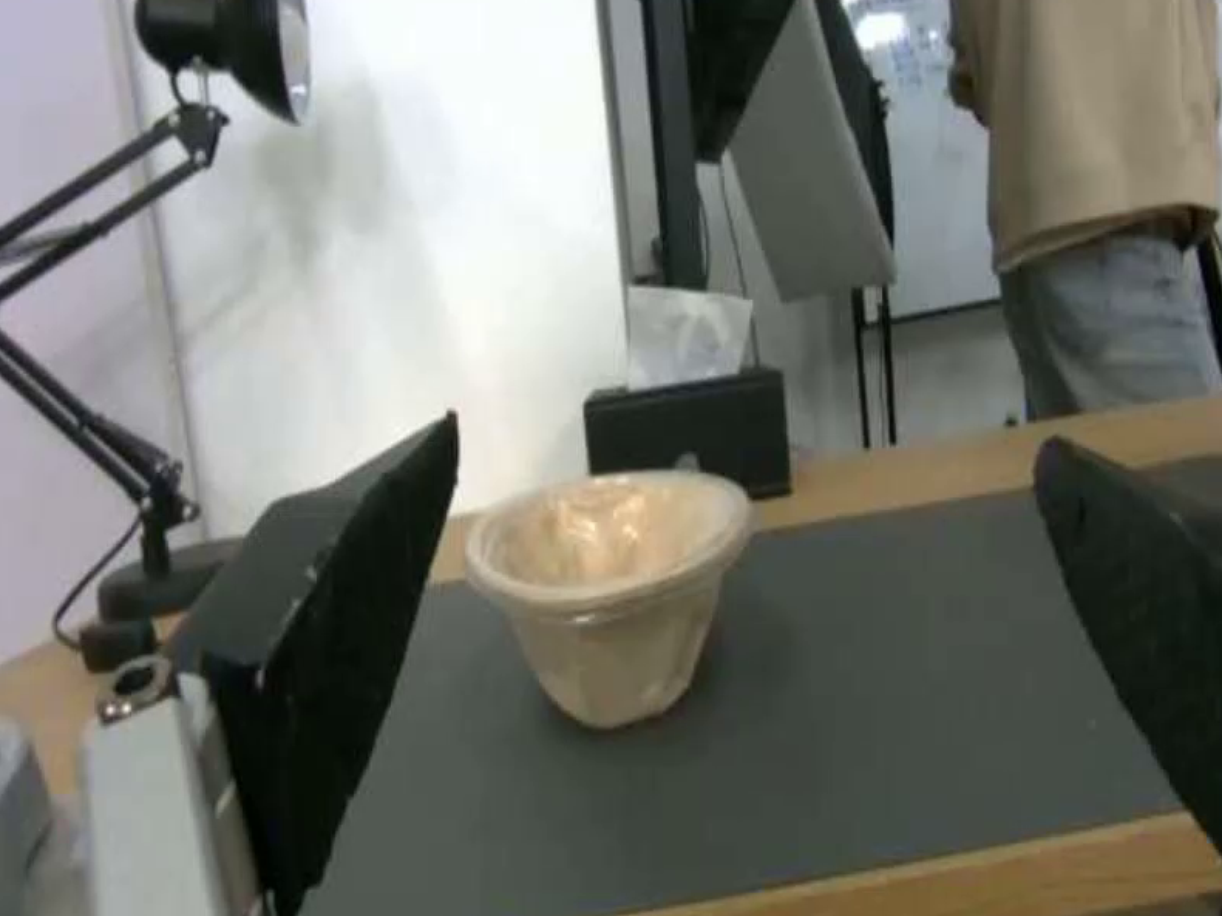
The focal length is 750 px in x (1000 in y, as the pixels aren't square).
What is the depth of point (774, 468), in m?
0.75
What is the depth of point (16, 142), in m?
0.83
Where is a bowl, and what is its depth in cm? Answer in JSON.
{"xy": [611, 592], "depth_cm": 31.2}
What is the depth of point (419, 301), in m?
0.89
